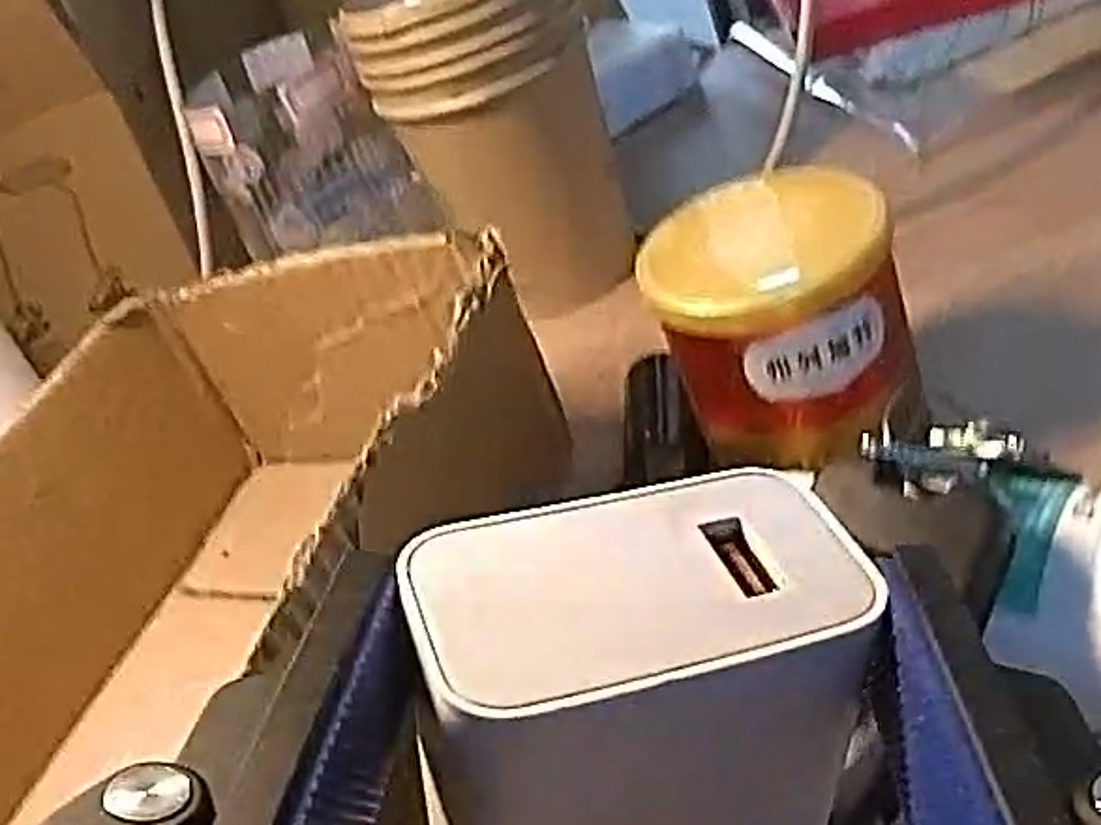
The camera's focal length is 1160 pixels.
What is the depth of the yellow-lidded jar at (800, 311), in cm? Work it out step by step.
Real span ≈ 5.0 cm
Opposite edges: (678, 366), (896, 270)
Span in pixels = sqrt((896 - 678)^2 + (366 - 270)^2) = 238 px
Depth = focal length * real span / span in pixels = 1160 * 5.0 / 238 = 24.4 cm
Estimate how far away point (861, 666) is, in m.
0.109
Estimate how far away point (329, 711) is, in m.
0.091
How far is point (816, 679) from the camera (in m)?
0.107
